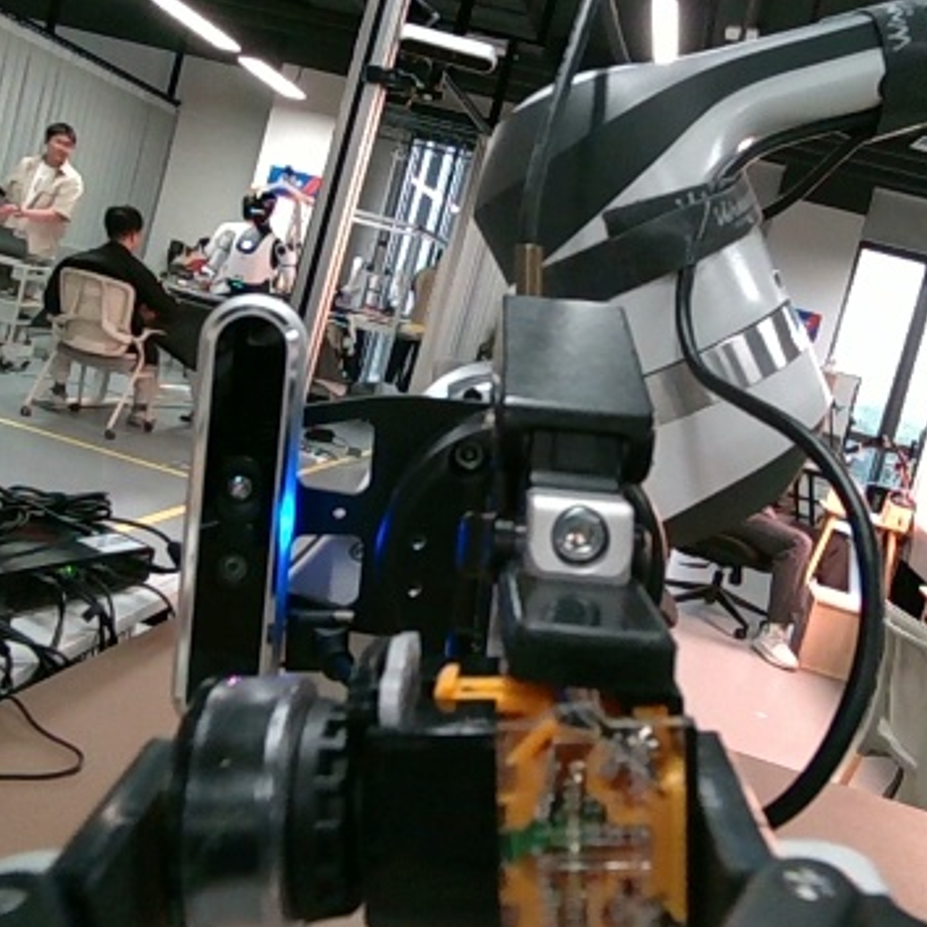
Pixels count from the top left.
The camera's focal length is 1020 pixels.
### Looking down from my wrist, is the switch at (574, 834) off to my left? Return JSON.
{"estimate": false}

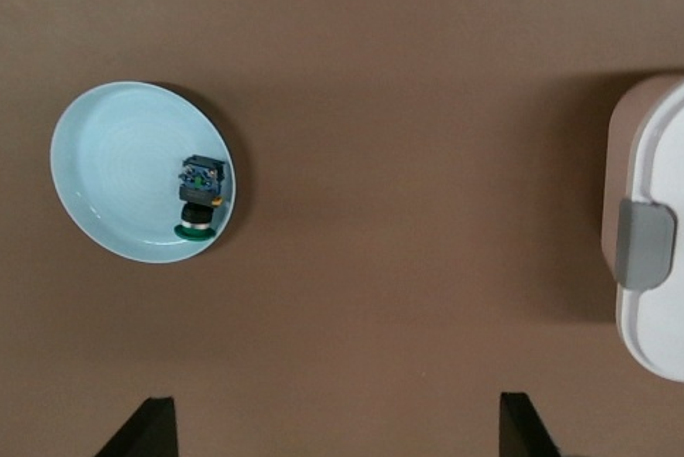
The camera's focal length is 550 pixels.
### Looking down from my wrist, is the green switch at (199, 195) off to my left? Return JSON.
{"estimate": true}

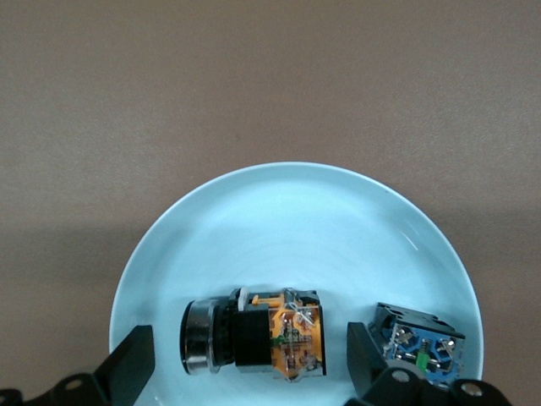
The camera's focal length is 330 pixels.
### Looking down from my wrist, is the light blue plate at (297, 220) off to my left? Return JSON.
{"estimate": false}

